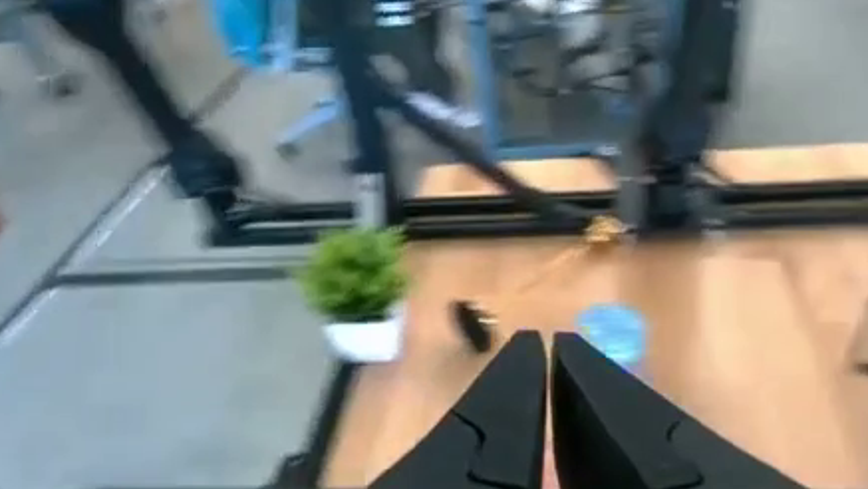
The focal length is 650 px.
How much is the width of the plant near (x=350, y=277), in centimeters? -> 9.9 cm
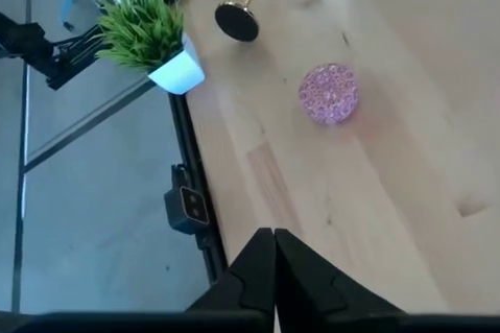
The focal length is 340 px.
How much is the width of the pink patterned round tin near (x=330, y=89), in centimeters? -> 6.2 cm
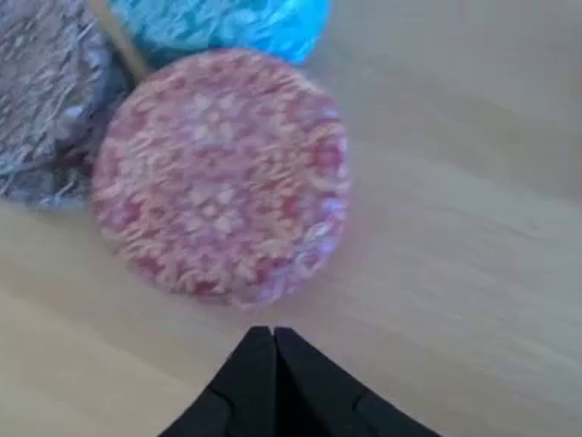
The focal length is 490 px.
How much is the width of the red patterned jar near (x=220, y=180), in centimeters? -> 6.1 cm
